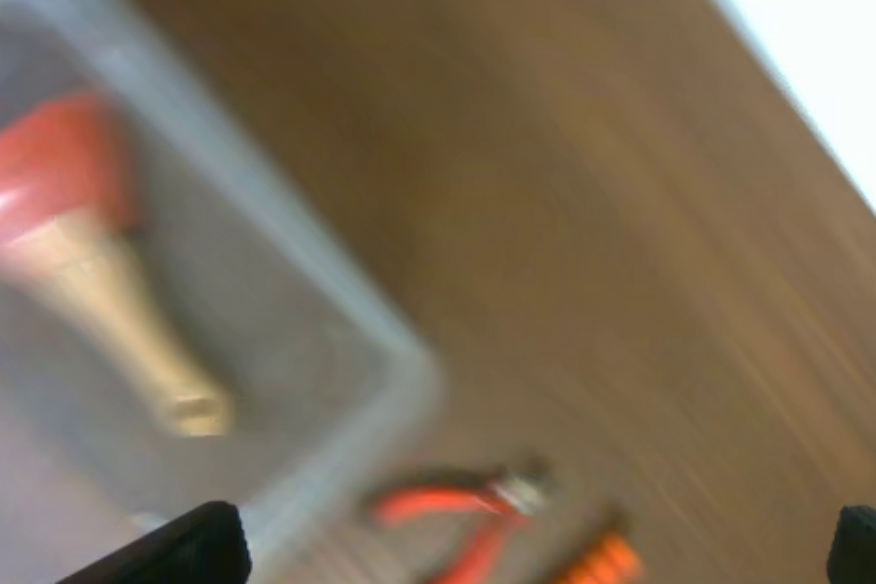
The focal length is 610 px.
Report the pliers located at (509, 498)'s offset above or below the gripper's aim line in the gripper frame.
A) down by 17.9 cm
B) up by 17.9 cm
A
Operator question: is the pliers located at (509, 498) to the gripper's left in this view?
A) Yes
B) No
A
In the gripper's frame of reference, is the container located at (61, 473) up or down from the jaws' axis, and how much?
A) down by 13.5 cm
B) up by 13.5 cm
A
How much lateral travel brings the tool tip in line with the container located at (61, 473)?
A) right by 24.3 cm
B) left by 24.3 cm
B
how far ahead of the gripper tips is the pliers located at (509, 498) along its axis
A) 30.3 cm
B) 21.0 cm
B
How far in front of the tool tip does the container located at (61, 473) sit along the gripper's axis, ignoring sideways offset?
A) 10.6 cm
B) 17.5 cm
B
